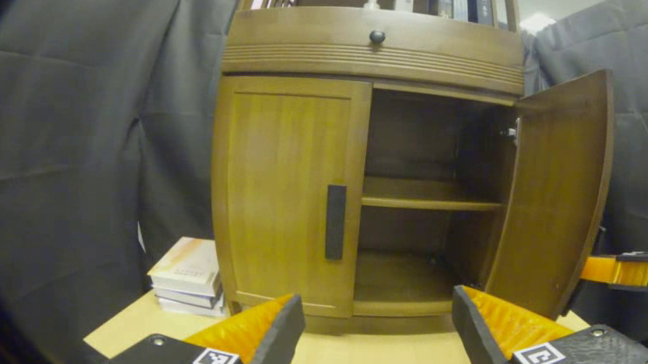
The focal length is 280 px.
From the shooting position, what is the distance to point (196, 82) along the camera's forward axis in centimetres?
70.6

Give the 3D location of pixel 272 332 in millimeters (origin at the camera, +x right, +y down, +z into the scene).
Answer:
(-24, 71, 100)

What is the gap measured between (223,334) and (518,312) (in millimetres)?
124

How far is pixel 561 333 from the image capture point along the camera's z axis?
6.1 cm

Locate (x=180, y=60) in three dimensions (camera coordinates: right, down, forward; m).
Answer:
(-0.453, -0.393, 0.688)

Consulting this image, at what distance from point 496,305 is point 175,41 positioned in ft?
3.169

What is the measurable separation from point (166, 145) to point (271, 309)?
0.776m

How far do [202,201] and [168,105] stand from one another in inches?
13.10

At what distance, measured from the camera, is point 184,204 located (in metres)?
0.762

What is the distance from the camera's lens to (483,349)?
0.236ft

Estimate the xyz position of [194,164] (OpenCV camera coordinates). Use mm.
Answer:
(-375, -49, 741)

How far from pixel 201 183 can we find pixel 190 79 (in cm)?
34.1

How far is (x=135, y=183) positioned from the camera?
0.719 m

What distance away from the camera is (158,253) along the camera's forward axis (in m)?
0.771

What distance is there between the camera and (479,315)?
9.4cm

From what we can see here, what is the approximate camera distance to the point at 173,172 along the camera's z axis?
2.442 feet

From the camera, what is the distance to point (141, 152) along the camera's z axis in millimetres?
728
